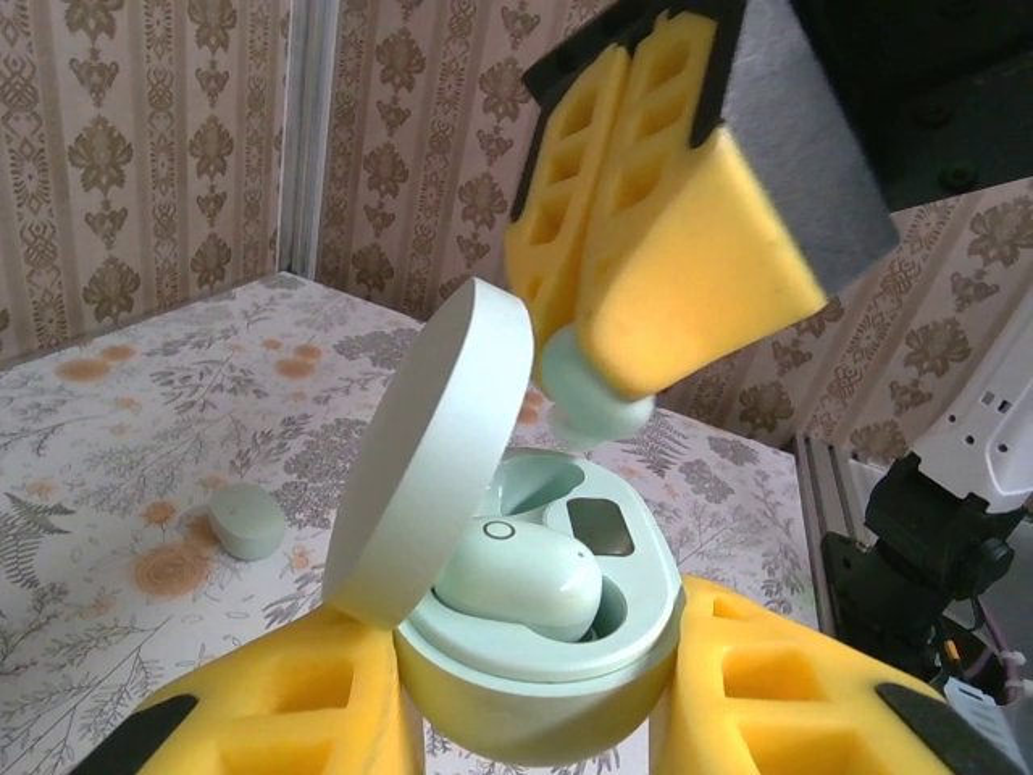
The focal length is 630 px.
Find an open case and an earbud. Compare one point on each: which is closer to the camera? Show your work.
Open case: pixel (557, 678), depth ≈ 6.7 cm
Earbud: pixel (594, 407), depth ≈ 10.2 cm
Comparison: 6.7 < 10.2
Closer: open case
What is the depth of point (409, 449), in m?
0.06
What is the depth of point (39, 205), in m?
0.55
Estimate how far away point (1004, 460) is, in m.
0.40
